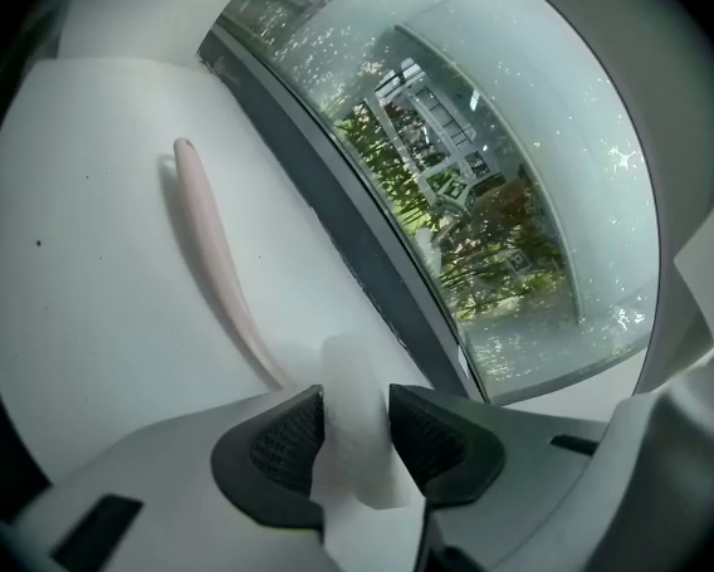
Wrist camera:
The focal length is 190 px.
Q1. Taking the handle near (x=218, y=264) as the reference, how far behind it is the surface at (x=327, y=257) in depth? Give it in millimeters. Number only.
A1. 92

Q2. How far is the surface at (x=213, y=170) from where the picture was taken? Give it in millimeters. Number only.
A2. 137

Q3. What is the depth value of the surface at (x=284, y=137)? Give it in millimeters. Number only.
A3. 177

